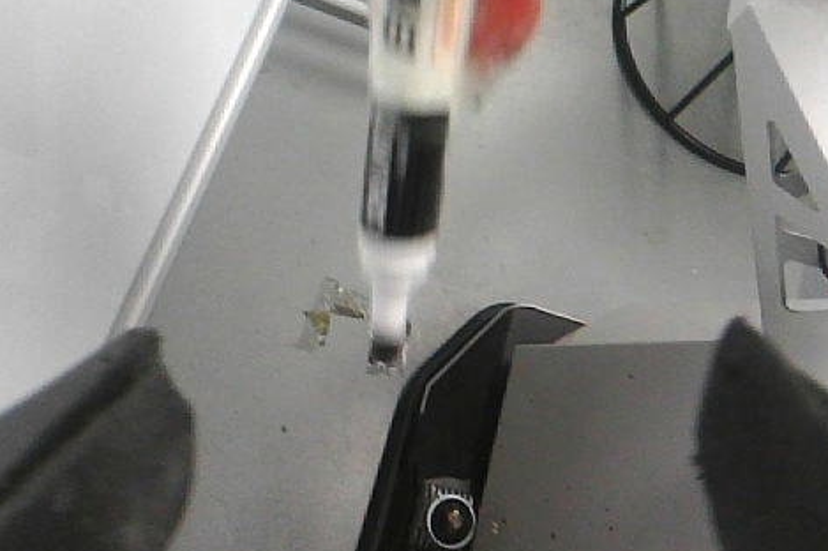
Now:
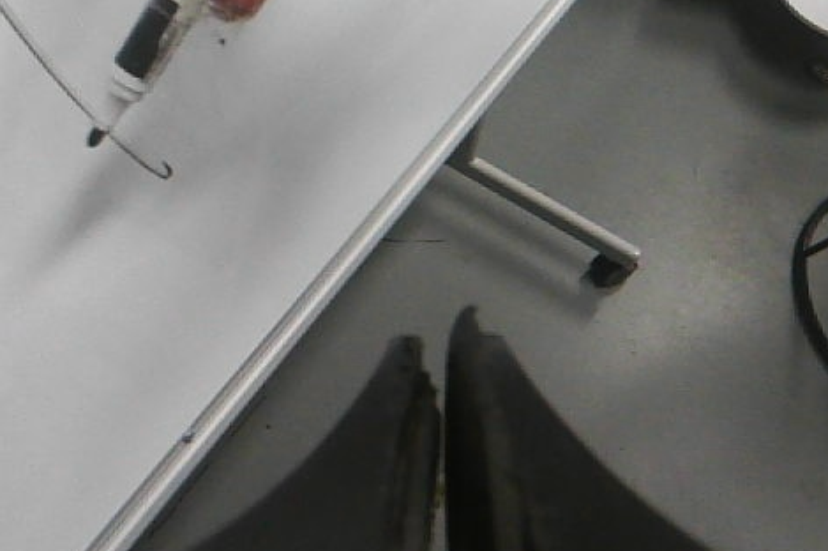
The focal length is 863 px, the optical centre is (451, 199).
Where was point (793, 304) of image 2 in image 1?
[618, 66]
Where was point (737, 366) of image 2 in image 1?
[575, 137]
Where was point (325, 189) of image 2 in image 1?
[146, 131]
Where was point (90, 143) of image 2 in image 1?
out of view
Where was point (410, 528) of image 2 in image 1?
on the gripper
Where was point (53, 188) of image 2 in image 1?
out of view
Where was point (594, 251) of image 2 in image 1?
hidden
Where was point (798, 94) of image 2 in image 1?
out of view
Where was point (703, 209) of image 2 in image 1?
out of view
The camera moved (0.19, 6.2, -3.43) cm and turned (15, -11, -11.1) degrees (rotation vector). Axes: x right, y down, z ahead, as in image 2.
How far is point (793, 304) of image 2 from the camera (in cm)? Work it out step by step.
In image 1: (618, 66)
Lens distortion: small
Without the rotation = (618, 66) rotated by (-15, 11, 11.1) degrees = (800, 345)
Disparity in y = 345 - 304 = 41 px
Pixels from centre = 345 - 199 = 146 px
Depth = (focal length * move down - pixels from centre * move ahead) / disparity = (863 * 6.2 - 146 * (-3.43)) / 41 = (5350.6 - (-500.78)) / 41 = 5851.38 / 41 = 142.7 cm
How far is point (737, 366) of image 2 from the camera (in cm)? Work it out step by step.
In image 1: (575, 137)
Lens distortion: small
Without the rotation = (575, 137) rotated by (-15, 11, 11.1) degrees = (743, 411)
Disparity in y = 411 - 366 = 45 px
Pixels from centre = 411 - 199 = 212 px
Depth = (focal length * move down - pixels from centre * move ahead) / disparity = (863 * 6.2 - 212 * (-3.43)) / 45 = (5350.6 - (-727.16)) / 45 = 6077.76 / 45 = 135.1 cm
